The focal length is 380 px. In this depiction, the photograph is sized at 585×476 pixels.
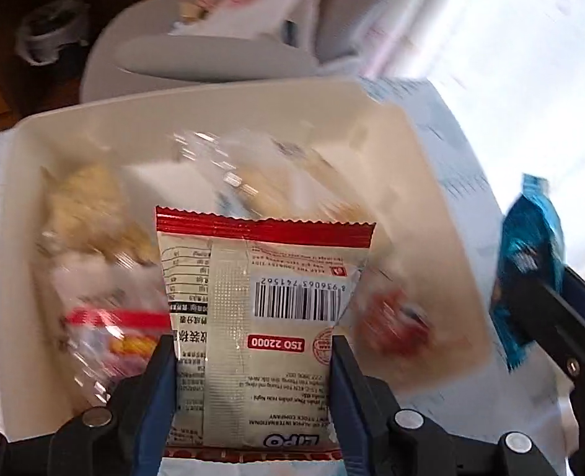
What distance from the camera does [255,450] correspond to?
0.326ft

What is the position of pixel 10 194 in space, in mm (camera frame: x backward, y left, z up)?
(-223, 205, 34)

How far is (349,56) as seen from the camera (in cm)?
51.2

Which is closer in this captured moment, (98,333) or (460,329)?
(98,333)

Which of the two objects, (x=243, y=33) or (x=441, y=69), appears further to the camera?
(x=243, y=33)

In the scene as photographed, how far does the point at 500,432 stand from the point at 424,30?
0.489 meters

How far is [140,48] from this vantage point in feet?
1.141

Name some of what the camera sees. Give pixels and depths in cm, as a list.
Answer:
- grey chair [201,47]: 36.7 cm
- barcode [297,302]: 10.9 cm
- blue packet [529,258]: 11.8 cm
- white bin [18,264]: 22.0 cm

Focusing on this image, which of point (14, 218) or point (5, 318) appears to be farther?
point (14, 218)

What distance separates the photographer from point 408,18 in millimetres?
491

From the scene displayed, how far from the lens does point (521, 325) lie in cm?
12.0

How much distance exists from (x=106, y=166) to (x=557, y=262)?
323 mm

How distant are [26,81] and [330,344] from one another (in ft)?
4.660

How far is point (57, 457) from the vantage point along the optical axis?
5.5 centimetres

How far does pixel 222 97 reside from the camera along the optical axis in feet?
0.880

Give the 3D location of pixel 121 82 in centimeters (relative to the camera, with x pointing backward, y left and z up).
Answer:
(-59.3, 29.9, 28.2)

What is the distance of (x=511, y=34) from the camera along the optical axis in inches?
12.07

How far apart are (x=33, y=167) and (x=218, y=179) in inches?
6.77
